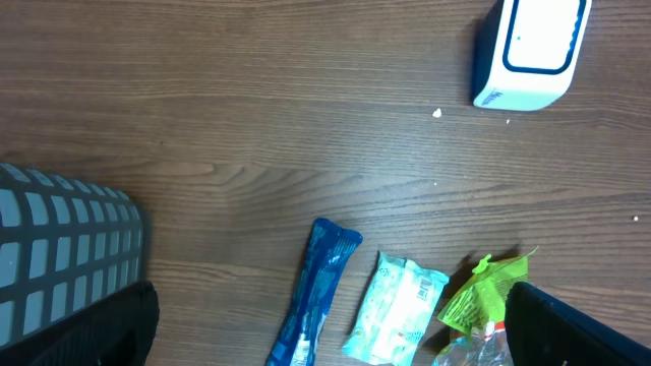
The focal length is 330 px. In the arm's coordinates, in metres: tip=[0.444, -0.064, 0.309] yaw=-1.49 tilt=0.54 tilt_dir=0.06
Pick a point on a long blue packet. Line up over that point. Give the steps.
Long blue packet: at (336, 242)
Going straight down, the gripper lands at: (322, 234)
Error right in the picture ≈ 0.015 m
Error up in the picture ≈ -0.008 m
Picture right, in the arm's axes = (cos(yaw), sin(yaw)) = (cos(-1.49), sin(-1.49)) = (0.081, -0.997)
Picture up, in the arm's axes = (-sin(yaw), cos(yaw)) = (0.997, 0.081)
Move = error right × picture right + error up × picture up = 0.015 × (0.081, -0.997) + (-0.008) × (0.997, 0.081) = (-0.007, -0.016) m
Target = tip + move = (0.444, -0.064) + (-0.007, -0.016) = (0.437, -0.080) m
Length of the move = √((-0.007)² + (-0.016)²) = 0.017 m
Lined up already (within 0.02 m)? 0.017 < 0.02, so yes
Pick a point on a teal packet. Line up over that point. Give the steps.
Teal packet: at (405, 289)
Going straight down, the gripper lands at: (322, 234)
Error right in the picture ≈ 0.093 m
Error up in the picture ≈ -0.060 m
Picture right, in the arm's axes = (cos(yaw), sin(yaw)) = (cos(-1.49), sin(-1.49)) = (0.081, -0.997)
Picture up, in the arm's axes = (-sin(yaw), cos(yaw)) = (0.997, 0.081)
Move = error right × picture right + error up × picture up = 0.093 × (0.081, -0.997) + (-0.060) × (0.997, 0.081) = (-0.052, -0.098) m
Target = tip + move = (0.444, -0.064) + (-0.052, -0.098) = (0.392, -0.162) m
Length of the move = √((-0.052)² + (-0.098)²) = 0.111 m
Lined up already (within 0.02 m)? 0.111 ≥ 0.02, so no
